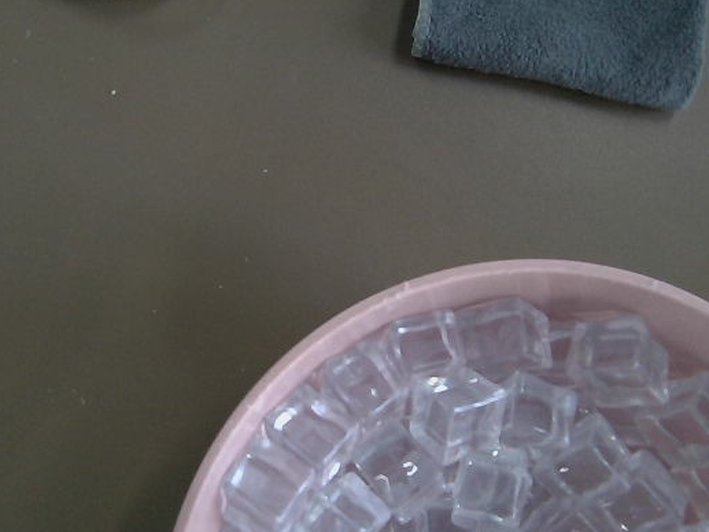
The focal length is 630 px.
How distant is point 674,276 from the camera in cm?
28.0

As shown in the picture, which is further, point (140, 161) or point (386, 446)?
point (140, 161)

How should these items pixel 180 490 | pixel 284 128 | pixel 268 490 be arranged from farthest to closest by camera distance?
pixel 284 128
pixel 180 490
pixel 268 490

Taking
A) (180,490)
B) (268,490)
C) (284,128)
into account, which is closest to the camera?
(268,490)

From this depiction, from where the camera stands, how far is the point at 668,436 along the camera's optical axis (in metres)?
0.202

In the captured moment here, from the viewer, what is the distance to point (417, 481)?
0.207m

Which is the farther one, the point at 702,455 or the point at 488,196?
the point at 488,196

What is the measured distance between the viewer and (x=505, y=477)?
208mm

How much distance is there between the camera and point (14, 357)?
26.0 centimetres

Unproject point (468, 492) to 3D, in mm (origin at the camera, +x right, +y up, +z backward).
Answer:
(37, -75, -208)

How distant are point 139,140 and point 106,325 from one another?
0.082m

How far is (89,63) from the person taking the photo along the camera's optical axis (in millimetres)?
277

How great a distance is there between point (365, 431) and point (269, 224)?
0.353ft

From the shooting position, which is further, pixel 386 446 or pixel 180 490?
pixel 180 490

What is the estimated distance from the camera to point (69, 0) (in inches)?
11.04

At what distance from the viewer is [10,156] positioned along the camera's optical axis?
0.270 meters

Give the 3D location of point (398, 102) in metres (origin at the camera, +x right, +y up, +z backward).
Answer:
(0.019, 0.072, -0.283)

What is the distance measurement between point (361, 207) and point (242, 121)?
65 mm

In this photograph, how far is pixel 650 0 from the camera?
28.1 centimetres

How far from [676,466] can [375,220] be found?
144 millimetres

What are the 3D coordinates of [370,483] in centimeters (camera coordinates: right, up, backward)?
(0.5, -7.1, -20.5)

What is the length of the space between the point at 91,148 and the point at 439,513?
0.674ft
